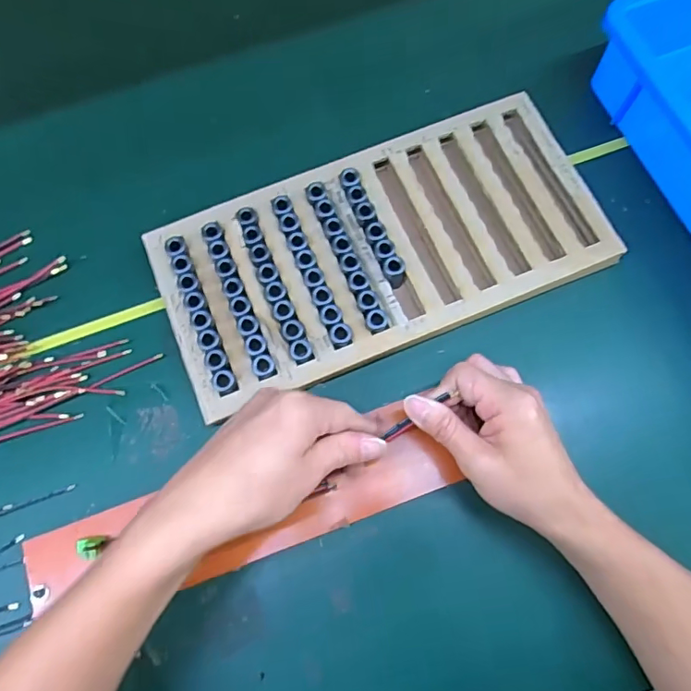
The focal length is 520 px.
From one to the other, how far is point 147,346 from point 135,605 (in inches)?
8.70

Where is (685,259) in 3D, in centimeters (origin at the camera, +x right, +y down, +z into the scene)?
(28.8, -7.3, 43.8)

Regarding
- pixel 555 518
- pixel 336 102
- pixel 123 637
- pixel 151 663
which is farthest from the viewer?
pixel 336 102

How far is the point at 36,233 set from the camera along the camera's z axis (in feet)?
1.54

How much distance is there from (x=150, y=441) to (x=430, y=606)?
25.4 cm

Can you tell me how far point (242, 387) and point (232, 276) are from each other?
0.297 feet

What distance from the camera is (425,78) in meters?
0.53

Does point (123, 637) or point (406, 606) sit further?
point (406, 606)

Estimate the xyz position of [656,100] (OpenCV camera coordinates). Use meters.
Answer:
(0.245, -0.194, 0.408)

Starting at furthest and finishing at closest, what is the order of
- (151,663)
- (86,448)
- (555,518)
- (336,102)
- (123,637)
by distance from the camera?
(336,102), (86,448), (151,663), (555,518), (123,637)

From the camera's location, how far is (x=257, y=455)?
29.4 cm

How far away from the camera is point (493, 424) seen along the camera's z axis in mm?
336

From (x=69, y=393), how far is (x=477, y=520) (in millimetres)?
343

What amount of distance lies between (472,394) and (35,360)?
353 mm

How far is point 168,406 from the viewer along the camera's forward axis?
42.1cm

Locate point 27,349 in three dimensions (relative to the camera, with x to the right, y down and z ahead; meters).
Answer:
(-0.264, 0.003, 0.430)

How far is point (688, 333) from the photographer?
43.8 centimetres

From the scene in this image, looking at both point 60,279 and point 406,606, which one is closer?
point 406,606

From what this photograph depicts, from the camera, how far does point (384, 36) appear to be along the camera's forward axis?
0.54 meters

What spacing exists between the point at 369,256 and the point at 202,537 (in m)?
0.25

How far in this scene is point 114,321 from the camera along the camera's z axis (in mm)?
437

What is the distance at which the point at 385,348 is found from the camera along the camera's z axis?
40.7cm

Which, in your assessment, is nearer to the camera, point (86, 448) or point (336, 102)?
point (86, 448)
